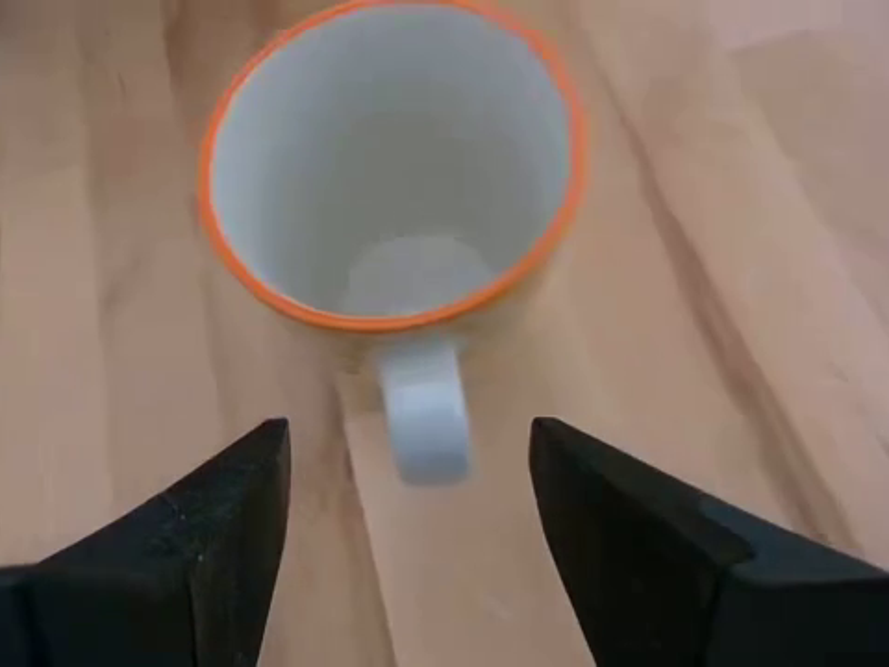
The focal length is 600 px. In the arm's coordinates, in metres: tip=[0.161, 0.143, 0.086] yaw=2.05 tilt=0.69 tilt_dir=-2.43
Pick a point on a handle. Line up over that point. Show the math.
Handle: at (415, 362)
Spot straight below the gripper: (428, 448)
Gap right in the image ≈ -0.002 m
Gap up in the image ≈ 0.018 m
Image right, in the arm's axes = (cos(yaw), sin(yaw)) = (cos(2.05), sin(2.05)) = (-0.461, 0.887)
Image up, in the arm's axes = (-sin(yaw), cos(yaw)) = (-0.887, -0.461)
Move = gap right · image right + gap up · image up = -0.002 · (-0.461, 0.887) + 0.018 · (-0.887, -0.461) = (-0.015, -0.010) m
Goal = tip + move = (0.161, 0.143) + (-0.015, -0.010) = (0.146, 0.133) m
Length of the move = √((-0.015)² + (-0.010)²) = 0.018 m
Lined up before moving (within 0.02 m)? 0.018 < 0.02, so yes
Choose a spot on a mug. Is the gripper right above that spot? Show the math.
Mug: at (391, 113)
Spot straight below the gripper: (428, 448)
Gap right in the image ≈ -0.008 m
Gap up in the image ≈ 0.092 m
Image right, in the arm's axes = (cos(yaw), sin(yaw)) = (cos(2.05), sin(2.05)) = (-0.461, 0.887)
Image up, in the arm's axes = (-sin(yaw), cos(yaw)) = (-0.887, -0.461)
Move = gap right · image right + gap up · image up = -0.008 · (-0.461, 0.887) + 0.092 · (-0.887, -0.461) = (-0.078, -0.050) m
Goal = tip + move = (0.161, 0.143) + (-0.078, -0.050) = (0.083, 0.093) m
Length of the move = √((-0.078)² + (-0.050)²) = 0.093 m
Lined up (within 0.02 m)? 0.093 ≥ 0.02, so no
